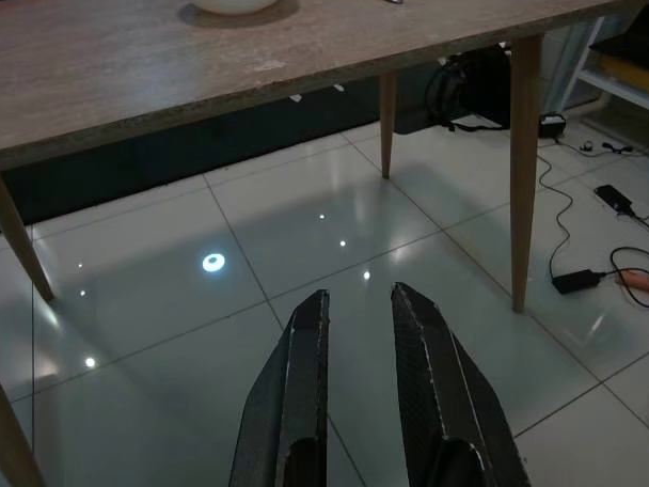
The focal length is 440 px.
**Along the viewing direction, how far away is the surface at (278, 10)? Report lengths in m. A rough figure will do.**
0.57m

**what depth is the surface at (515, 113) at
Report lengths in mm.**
784mm

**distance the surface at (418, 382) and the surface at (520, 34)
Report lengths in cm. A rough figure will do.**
56cm

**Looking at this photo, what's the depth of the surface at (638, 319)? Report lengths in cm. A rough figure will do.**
108cm

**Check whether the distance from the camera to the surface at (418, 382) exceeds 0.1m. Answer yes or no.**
no

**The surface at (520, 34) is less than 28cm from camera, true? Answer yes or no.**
no

